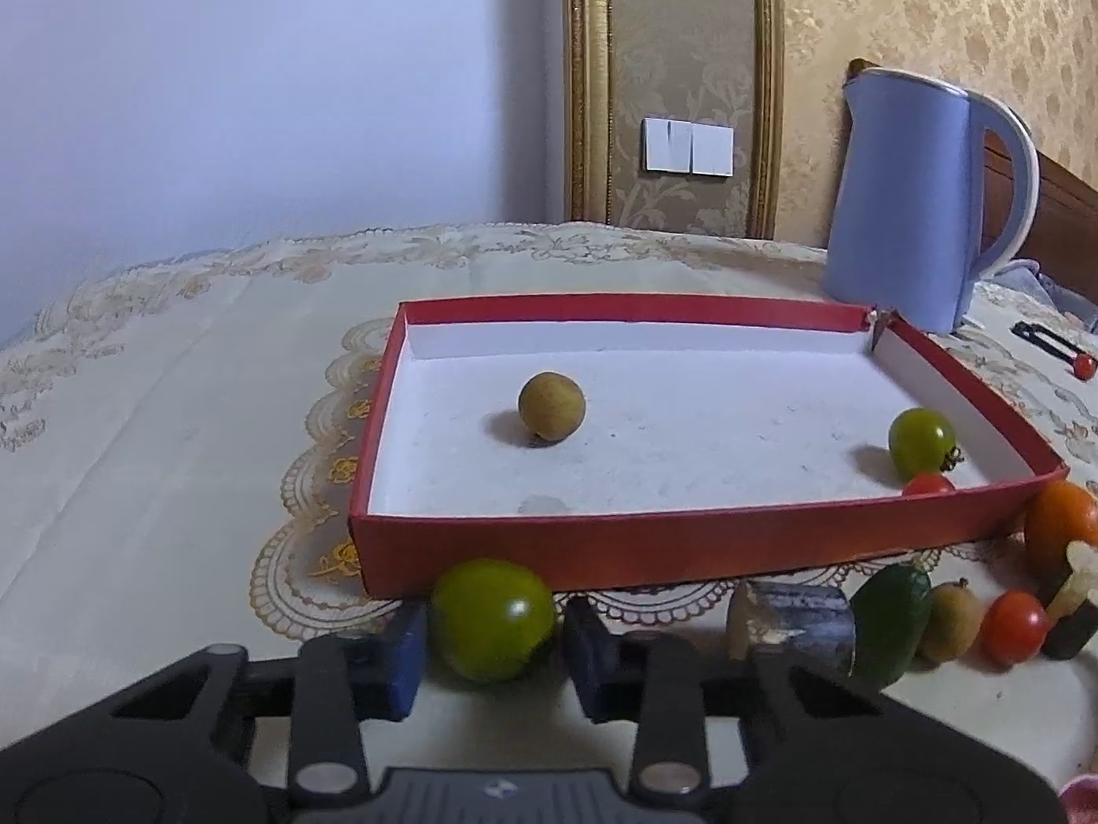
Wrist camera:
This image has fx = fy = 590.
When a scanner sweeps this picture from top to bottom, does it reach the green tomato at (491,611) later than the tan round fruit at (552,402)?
yes
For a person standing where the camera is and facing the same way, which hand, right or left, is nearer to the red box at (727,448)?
right
